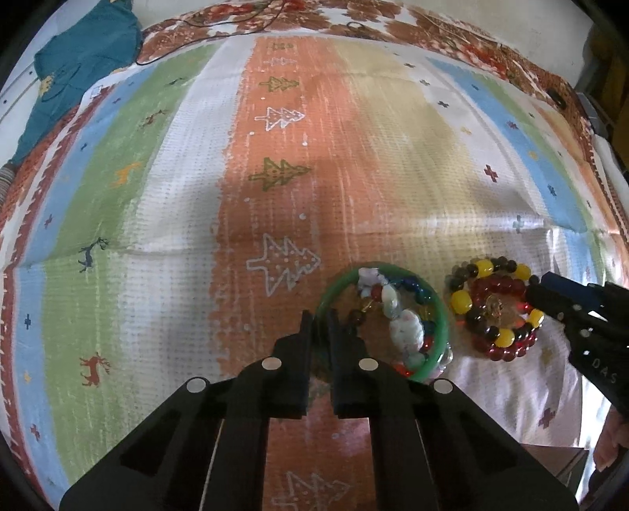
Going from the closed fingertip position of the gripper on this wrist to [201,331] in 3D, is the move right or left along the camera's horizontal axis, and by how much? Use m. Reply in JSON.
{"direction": "left", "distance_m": 0.061}

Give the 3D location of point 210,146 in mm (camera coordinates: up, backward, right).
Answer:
(88, -161, -84)

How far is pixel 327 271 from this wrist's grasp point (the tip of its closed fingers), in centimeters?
2.9

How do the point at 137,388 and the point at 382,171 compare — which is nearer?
the point at 137,388

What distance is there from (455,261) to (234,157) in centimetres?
17.0

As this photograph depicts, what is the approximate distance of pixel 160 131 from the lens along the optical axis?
16.7 cm

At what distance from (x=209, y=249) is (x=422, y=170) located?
0.523 ft

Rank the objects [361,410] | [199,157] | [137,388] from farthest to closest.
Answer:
[199,157]
[137,388]
[361,410]

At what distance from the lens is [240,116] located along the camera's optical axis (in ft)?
0.579

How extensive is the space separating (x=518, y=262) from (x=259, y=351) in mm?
192

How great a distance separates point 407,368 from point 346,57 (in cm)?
35.9

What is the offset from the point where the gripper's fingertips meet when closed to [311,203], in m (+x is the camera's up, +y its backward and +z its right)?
(0.069, -0.017, -0.004)

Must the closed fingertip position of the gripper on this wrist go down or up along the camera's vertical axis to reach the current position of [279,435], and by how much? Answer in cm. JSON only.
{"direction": "down", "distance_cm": 5.2}

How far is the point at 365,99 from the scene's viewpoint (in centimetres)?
20.0

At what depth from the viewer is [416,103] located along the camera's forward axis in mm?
207

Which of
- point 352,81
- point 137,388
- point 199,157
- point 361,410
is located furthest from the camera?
point 352,81

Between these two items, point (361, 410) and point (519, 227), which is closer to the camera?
point (361, 410)

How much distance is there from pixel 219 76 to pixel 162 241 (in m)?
0.218

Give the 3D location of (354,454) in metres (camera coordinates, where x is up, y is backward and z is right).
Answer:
(-0.101, -0.094, 0.019)

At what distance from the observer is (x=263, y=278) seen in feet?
0.422

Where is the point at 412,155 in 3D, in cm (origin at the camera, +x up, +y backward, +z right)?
(8.3, -17.1, 7.6)

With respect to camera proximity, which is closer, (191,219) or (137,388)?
(137,388)

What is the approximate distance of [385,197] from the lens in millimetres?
152

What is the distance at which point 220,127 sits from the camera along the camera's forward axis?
0.170 meters

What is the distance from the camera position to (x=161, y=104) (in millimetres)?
187

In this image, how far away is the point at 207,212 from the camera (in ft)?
0.456

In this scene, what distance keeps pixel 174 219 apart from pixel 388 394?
15.0 centimetres
